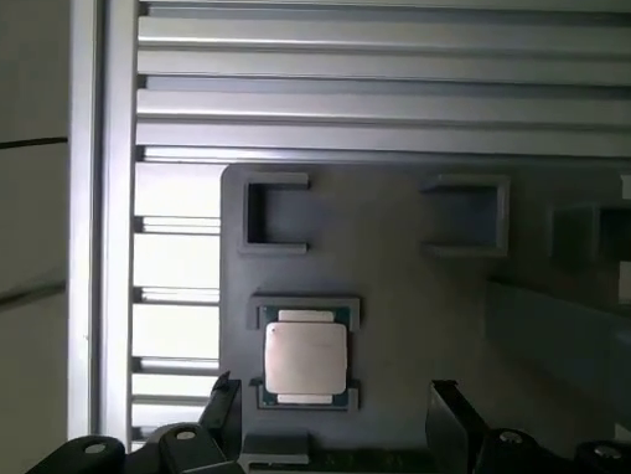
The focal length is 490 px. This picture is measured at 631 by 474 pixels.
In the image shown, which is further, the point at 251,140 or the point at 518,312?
the point at 251,140

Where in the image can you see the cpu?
(306,357)

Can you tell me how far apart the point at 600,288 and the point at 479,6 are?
167 millimetres

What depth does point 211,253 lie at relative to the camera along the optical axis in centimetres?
27.1

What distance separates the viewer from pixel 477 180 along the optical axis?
229 mm

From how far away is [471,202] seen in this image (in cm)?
26.3

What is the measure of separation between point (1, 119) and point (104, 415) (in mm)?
1071

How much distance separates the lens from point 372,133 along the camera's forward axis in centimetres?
27.2

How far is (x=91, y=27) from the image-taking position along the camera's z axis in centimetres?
26.6

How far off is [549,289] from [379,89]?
0.468 ft

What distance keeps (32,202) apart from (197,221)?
1003 millimetres

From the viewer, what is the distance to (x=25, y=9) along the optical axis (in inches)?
42.61

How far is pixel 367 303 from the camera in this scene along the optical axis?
266 mm

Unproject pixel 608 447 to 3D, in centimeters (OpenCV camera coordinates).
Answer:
(6.1, 4.4, 10.3)

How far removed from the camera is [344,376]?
9.93 inches

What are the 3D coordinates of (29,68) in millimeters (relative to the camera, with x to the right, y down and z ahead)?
(-650, -381, 1084)

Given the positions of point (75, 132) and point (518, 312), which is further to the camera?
point (75, 132)
